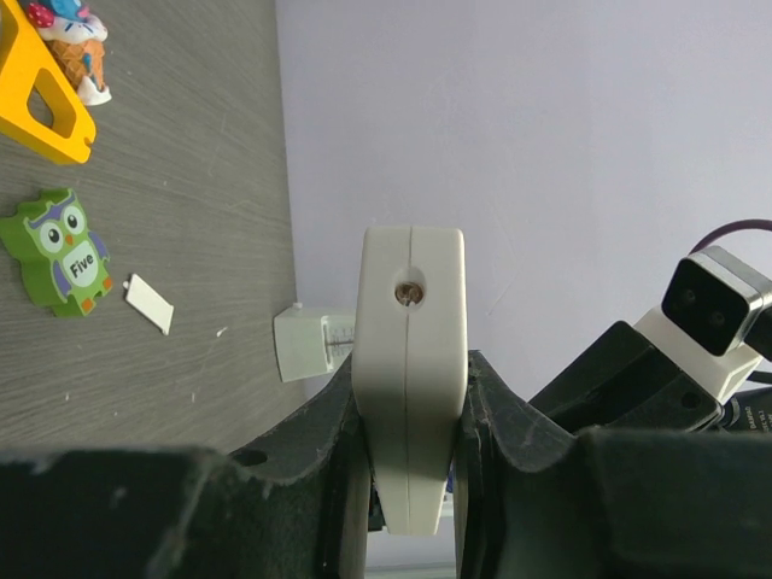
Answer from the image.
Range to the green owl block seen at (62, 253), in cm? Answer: 30.4 centimeters
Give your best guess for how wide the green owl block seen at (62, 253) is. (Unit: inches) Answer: 1.9 inches
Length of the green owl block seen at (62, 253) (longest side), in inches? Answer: 2.8 inches
